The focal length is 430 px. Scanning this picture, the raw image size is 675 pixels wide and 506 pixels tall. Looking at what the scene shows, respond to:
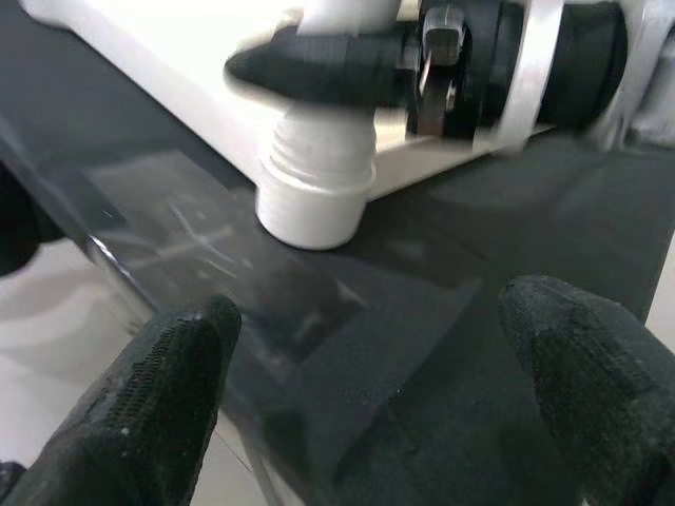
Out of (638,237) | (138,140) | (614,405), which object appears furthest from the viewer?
(638,237)

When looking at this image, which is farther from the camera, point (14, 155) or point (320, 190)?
point (14, 155)

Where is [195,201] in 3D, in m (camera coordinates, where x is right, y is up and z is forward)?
(-0.076, 0.026, 0.218)

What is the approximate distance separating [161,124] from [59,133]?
0.180 feet

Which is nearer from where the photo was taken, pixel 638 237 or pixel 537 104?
pixel 537 104

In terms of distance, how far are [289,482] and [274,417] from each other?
0.070 feet

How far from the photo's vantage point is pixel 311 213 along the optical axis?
0.19 meters

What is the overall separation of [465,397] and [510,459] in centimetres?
2.6

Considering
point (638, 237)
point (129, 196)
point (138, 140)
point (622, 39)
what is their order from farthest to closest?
point (638, 237) → point (138, 140) → point (129, 196) → point (622, 39)

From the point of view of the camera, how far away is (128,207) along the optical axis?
0.672 feet

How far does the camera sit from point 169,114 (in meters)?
0.27

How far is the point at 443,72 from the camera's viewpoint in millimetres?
131

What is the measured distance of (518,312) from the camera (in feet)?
0.30

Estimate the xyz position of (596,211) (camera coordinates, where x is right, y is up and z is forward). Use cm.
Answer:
(18.6, 3.0, 31.5)

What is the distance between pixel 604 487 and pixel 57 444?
8.0cm

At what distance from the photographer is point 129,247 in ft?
0.62

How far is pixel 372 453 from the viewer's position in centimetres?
14.5

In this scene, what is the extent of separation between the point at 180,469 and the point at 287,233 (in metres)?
0.14

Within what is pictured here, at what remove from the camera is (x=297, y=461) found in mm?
143

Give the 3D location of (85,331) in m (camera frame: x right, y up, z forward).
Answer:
(-0.527, -0.161, 0.860)

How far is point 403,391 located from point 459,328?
0.05 metres

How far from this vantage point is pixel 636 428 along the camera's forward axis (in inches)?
2.34

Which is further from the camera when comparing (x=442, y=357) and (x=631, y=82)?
(x=442, y=357)
